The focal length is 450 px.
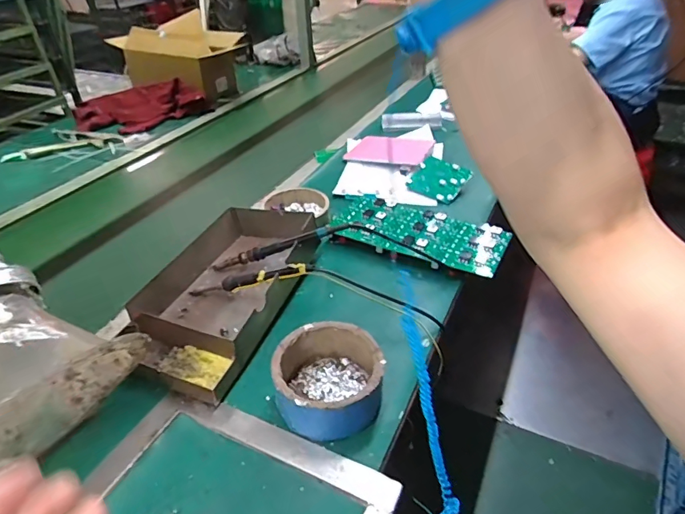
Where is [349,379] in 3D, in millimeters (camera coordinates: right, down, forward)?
(9, 150, 556)

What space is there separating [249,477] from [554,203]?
1.297 feet

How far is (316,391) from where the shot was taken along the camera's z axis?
1.784 feet

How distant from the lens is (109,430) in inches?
21.25

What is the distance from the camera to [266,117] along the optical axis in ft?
5.743

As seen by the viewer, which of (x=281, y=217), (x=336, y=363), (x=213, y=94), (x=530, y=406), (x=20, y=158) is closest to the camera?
(x=336, y=363)

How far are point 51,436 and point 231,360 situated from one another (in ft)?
0.661

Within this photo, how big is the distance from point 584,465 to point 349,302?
39.67 inches

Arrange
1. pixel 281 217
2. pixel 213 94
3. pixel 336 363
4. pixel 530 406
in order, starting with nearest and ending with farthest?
pixel 336 363 → pixel 281 217 → pixel 530 406 → pixel 213 94

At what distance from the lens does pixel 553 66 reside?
0.794ft

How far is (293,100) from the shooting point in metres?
1.898

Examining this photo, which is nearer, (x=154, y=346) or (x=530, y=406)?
(x=154, y=346)

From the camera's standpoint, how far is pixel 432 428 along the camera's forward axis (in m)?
0.458

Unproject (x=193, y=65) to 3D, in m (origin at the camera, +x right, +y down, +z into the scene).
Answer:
(-0.484, -0.623, 1.478)

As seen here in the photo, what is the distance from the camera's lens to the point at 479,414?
1406 mm

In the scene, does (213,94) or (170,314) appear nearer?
(170,314)

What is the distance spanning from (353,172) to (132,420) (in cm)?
67.3

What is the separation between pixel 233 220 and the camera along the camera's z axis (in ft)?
2.619

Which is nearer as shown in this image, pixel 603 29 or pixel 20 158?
pixel 20 158

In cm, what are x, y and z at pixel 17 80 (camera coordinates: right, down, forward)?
(-132.7, -72.2, 185.6)

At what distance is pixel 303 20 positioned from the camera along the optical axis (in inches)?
69.01

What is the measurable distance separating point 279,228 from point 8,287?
0.414 m

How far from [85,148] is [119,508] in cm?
104.3
